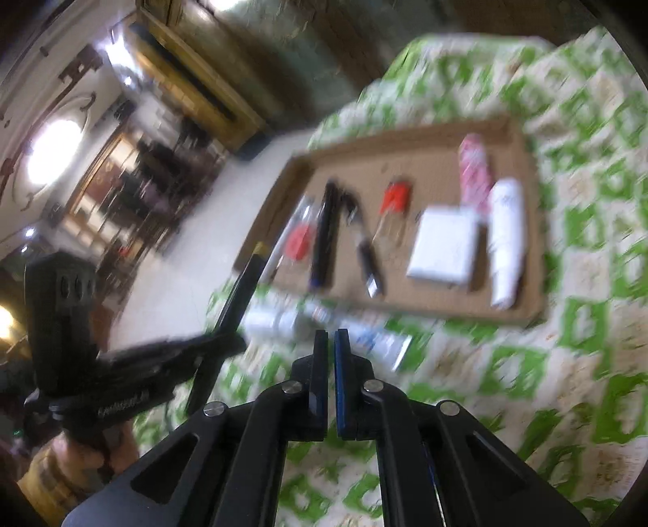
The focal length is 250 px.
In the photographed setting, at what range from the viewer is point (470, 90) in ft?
0.589

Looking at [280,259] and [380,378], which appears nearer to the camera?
[380,378]

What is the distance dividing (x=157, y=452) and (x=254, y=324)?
0.179 m

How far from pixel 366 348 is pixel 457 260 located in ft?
0.307

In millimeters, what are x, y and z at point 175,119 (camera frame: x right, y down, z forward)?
(-1830, -1882, 2184)

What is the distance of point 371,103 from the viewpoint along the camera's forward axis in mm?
278

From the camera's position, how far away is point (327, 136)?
1.156ft

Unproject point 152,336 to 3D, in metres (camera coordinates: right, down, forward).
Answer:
(-1.502, 0.534, 1.723)

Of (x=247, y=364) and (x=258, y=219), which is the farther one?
(x=258, y=219)

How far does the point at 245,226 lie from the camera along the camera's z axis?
163.9 centimetres

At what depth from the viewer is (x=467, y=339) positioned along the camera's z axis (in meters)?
0.147

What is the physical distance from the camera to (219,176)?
110.95 inches

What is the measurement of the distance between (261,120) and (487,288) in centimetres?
260.4

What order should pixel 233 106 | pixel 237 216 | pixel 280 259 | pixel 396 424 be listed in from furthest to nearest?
pixel 233 106 > pixel 237 216 > pixel 280 259 > pixel 396 424

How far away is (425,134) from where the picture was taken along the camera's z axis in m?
0.229

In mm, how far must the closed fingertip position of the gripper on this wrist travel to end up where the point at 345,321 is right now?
80

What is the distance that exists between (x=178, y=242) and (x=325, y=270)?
2786 mm

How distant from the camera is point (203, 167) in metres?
2.719

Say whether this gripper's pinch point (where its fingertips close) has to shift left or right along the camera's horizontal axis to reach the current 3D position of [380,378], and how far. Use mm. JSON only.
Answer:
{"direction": "right", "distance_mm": 39}

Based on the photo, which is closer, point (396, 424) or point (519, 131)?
point (396, 424)

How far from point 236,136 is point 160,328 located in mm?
2007

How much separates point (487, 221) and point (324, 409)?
0.179m

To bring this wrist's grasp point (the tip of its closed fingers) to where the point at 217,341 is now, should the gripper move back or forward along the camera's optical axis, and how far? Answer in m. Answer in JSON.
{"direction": "forward", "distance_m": 0.022}

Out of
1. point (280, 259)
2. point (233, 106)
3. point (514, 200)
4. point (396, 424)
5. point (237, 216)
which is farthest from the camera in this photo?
point (233, 106)

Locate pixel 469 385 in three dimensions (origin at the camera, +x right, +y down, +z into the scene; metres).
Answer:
(0.093, 0.073, 0.132)

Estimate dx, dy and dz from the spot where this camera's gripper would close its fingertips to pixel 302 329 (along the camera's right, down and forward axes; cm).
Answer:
(-2.2, 1.2, 8.4)

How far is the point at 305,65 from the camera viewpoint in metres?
1.156
